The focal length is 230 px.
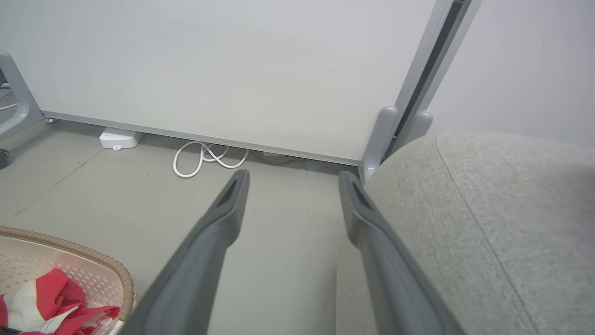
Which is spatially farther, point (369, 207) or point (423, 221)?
point (423, 221)

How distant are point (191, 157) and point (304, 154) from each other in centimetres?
32.9

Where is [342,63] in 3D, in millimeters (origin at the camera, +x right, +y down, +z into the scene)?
(95, -207, 462)

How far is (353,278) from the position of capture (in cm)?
24.4

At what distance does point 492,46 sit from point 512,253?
47.0 cm

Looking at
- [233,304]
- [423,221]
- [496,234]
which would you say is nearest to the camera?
[496,234]

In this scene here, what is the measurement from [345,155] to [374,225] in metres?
0.54

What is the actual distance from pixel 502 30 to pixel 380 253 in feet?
1.80

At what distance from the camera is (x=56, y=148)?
2.027ft

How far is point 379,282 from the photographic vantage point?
6.4 cm

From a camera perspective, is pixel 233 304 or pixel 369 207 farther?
pixel 233 304

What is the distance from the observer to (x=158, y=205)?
1.708ft

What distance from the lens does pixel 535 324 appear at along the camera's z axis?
0.306 feet

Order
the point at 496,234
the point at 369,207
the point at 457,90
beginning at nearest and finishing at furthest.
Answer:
the point at 369,207
the point at 496,234
the point at 457,90

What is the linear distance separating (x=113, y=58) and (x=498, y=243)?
0.71m

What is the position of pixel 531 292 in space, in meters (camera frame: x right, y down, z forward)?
(0.115, 0.062, 0.103)

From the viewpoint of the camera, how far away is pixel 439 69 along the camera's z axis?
44.8cm

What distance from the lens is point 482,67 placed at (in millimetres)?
435

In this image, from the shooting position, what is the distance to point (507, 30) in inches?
15.28

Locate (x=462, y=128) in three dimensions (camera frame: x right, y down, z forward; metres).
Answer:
(0.390, -0.087, 0.520)

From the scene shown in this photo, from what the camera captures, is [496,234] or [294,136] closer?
[496,234]

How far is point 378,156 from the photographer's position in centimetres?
58.4

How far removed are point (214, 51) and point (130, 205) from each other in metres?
0.39
